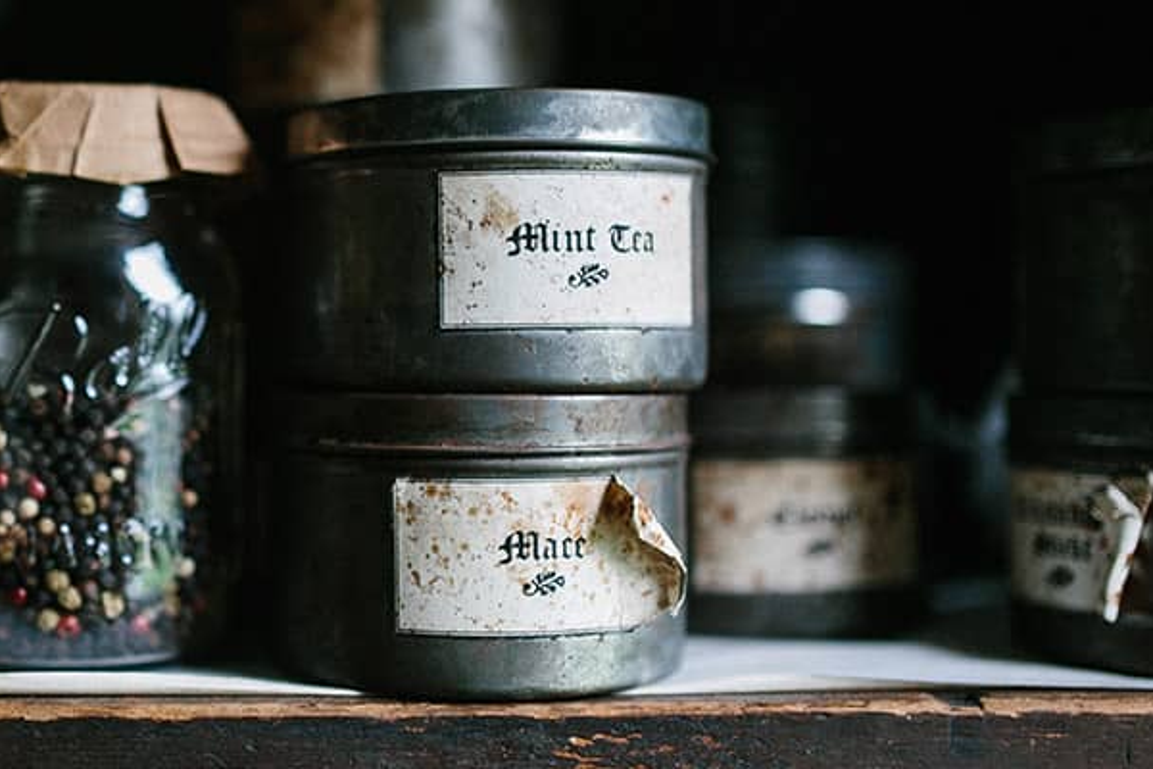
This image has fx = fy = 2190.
A gripper closing on the stacked metal tin at [490, 391] needs an opening of about 4 inches.
The glass jar of peppercorn at [77, 372] lies at a distance from the stacked metal tin at [490, 391] of about 4 inches.
The canister lid at [504, 124] appears at a camera distance of 20 inches.
